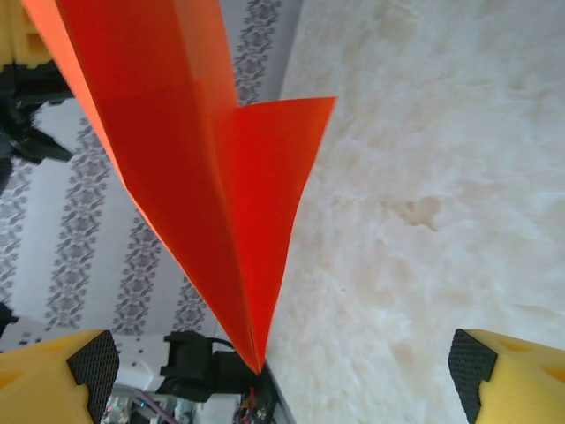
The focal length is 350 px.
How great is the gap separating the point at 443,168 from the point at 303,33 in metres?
0.525

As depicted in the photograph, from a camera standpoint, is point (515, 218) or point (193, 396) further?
point (193, 396)

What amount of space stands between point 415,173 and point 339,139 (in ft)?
0.541

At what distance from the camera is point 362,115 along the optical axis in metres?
0.406

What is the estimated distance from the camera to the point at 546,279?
0.188 m

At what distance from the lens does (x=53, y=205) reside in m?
0.696

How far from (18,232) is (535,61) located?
2.770ft

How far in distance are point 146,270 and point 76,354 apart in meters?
0.753

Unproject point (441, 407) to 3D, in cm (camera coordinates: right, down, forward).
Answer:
(10.8, 13.0, 23.2)

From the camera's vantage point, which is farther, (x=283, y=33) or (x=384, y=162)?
(x=283, y=33)

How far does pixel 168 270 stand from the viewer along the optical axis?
0.793 m

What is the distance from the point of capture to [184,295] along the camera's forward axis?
816 mm

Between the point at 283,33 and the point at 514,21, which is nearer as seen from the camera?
the point at 514,21

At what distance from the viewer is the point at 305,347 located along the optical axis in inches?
16.59

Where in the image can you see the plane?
(194,177)

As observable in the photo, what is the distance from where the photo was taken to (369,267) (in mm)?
337

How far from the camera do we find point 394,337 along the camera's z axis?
11.31 inches

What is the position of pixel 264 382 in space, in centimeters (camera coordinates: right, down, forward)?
(-2.6, 23.9, 49.8)
